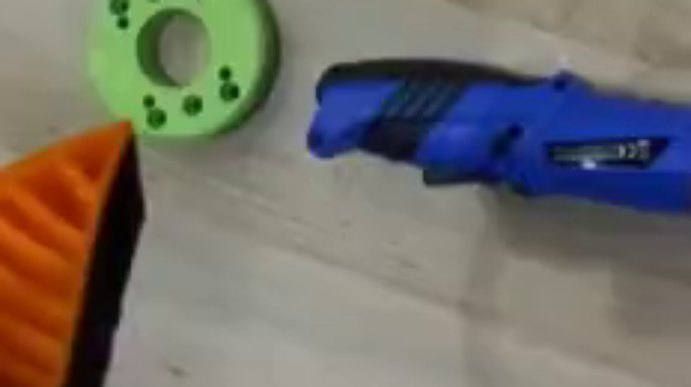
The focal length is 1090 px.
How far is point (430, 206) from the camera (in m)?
0.510
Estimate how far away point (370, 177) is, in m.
0.515
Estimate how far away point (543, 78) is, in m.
0.499
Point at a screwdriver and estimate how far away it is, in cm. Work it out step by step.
Pixel: (516, 132)
Endpoints: (508, 187), (522, 74)
Apparent size = sqrt((522 - 508)^2 + (187 - 74)^2) = 114 px
Physical size: about 4.9 cm
Depth = focal length * physical size / apparent size = 1090 * 4.9 / 114 = 46.9 cm
